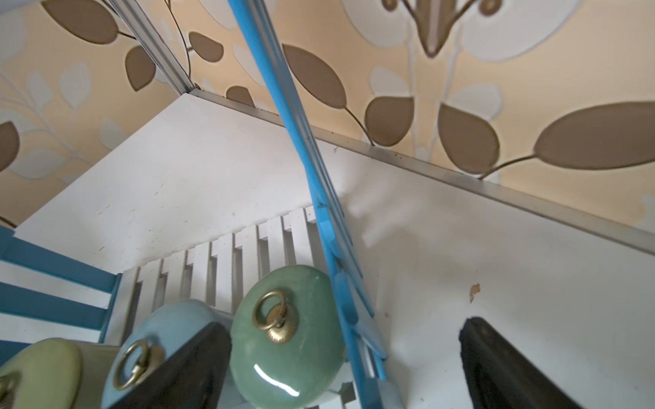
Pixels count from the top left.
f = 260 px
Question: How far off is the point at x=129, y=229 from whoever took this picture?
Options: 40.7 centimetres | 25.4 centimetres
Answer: 40.7 centimetres

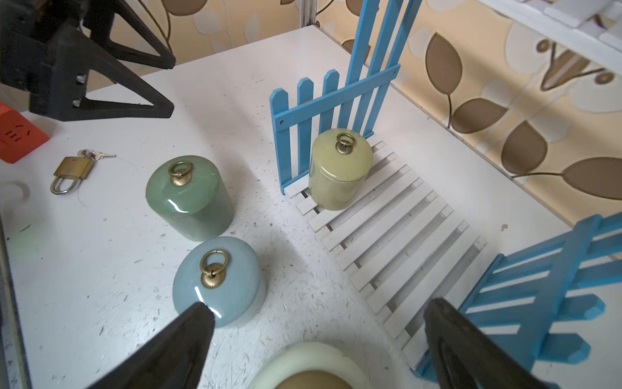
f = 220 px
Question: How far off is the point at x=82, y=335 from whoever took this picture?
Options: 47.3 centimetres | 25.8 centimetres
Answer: 25.8 centimetres

